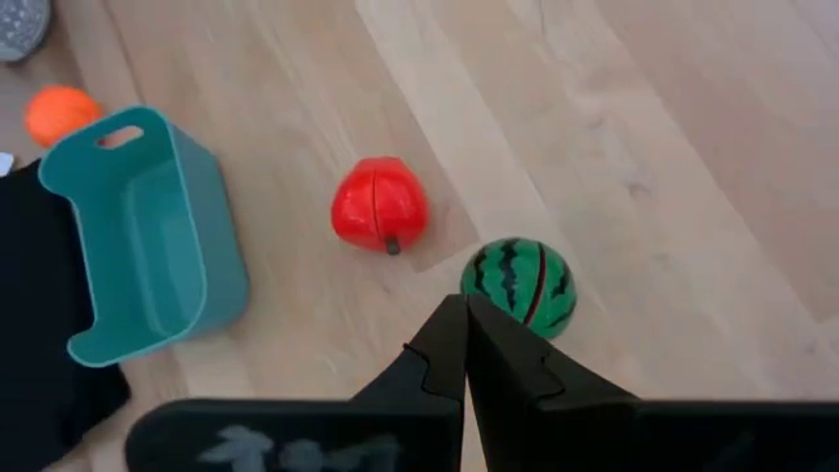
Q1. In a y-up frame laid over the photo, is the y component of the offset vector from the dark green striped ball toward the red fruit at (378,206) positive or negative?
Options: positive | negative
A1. positive

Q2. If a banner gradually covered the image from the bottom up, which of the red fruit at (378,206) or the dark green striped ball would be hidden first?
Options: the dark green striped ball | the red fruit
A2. the dark green striped ball

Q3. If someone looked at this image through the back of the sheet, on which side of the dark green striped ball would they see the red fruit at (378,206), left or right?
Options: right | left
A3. right

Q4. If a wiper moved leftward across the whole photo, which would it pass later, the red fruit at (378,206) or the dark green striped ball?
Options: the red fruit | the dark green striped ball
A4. the red fruit

